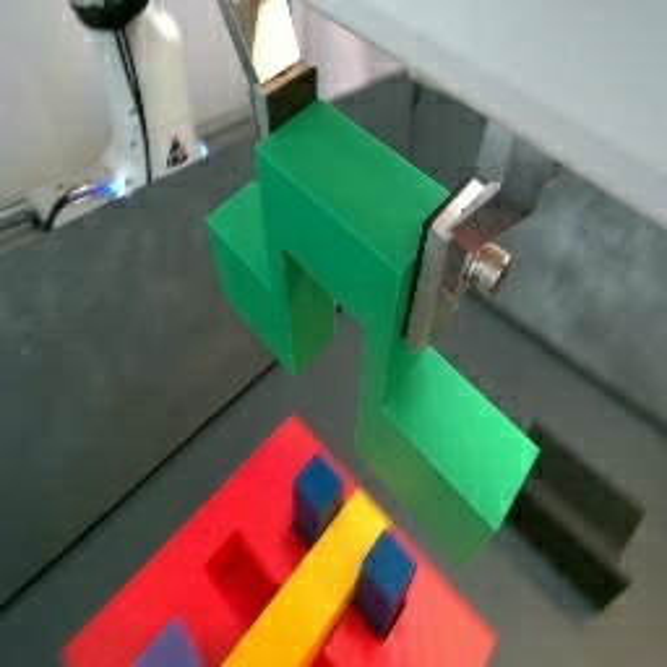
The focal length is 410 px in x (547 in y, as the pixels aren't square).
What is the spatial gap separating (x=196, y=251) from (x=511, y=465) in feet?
1.307

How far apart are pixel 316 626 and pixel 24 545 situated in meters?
0.275

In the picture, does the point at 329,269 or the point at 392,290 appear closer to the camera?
the point at 392,290

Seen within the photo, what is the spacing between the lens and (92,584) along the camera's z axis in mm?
371

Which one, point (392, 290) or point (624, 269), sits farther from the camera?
point (624, 269)

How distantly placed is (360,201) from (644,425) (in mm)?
557

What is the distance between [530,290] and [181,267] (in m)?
0.485

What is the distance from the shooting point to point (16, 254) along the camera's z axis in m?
0.367

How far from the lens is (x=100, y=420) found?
0.404 m

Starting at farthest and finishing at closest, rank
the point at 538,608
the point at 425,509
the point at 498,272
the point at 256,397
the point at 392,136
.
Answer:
the point at 392,136 → the point at 256,397 → the point at 538,608 → the point at 425,509 → the point at 498,272

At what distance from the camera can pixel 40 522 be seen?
1.216 ft

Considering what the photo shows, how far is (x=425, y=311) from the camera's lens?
0.123 m

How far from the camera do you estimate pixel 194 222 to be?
466 millimetres

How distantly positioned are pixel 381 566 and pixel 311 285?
0.178 meters

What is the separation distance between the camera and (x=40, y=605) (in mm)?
359

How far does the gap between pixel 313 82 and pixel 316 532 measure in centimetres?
25.8

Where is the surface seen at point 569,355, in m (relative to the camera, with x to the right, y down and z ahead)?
(0.340, 0.020, 0.566)

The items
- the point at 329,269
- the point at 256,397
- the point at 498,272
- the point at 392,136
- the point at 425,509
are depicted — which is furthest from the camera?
the point at 392,136

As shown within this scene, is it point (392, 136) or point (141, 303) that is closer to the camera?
point (141, 303)

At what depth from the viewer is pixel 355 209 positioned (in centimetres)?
12.9

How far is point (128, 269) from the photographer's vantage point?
42.3 cm

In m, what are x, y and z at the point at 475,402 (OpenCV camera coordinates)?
(0.060, 0.020, 0.162)

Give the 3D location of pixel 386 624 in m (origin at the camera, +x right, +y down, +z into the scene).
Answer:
(0.045, 0.157, 0.295)
